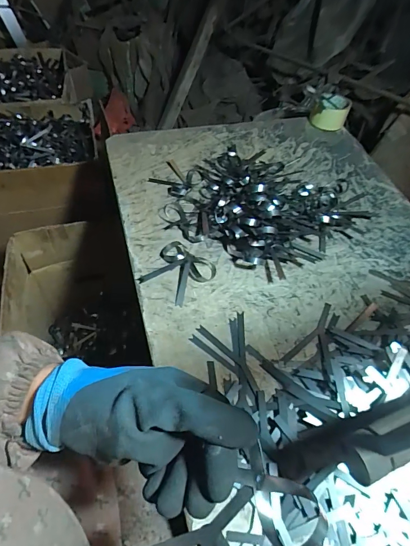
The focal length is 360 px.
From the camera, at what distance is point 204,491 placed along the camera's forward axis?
0.732ft

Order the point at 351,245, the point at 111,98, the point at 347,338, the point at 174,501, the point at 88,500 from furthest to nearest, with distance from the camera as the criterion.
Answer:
1. the point at 111,98
2. the point at 351,245
3. the point at 347,338
4. the point at 88,500
5. the point at 174,501

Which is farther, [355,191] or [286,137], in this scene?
[286,137]

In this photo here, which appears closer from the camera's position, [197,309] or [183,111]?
[197,309]

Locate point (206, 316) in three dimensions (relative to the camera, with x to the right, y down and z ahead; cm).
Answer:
(0.2, 6.1, 50.6)

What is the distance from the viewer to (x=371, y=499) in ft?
1.234

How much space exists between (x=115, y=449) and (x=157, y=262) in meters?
0.343

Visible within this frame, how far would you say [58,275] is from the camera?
0.969 metres

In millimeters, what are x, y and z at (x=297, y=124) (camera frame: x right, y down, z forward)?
(212, -341, 819)

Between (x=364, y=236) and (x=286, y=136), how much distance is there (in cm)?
29.6

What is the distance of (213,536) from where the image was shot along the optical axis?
0.229 m

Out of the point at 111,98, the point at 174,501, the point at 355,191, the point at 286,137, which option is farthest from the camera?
the point at 111,98

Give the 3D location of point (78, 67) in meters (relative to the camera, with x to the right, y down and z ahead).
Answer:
(-0.538, -0.872, 1.517)

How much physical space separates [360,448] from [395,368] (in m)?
0.186

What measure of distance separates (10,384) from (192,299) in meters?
0.302

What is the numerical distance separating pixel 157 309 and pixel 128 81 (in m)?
1.495

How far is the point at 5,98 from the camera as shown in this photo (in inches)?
43.64

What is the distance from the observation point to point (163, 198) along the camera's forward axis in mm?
627

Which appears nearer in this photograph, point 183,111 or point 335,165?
point 335,165

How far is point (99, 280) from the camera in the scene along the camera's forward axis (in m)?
1.052

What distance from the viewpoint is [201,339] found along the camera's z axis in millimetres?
487

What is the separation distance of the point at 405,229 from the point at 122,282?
2.442 ft

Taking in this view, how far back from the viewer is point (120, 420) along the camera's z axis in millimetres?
223
